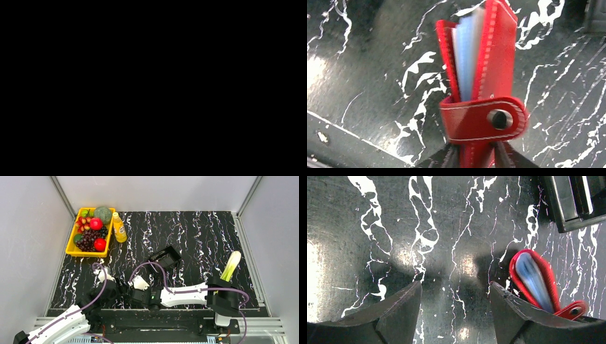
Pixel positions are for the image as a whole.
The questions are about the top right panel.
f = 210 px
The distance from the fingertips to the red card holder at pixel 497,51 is 66 mm.
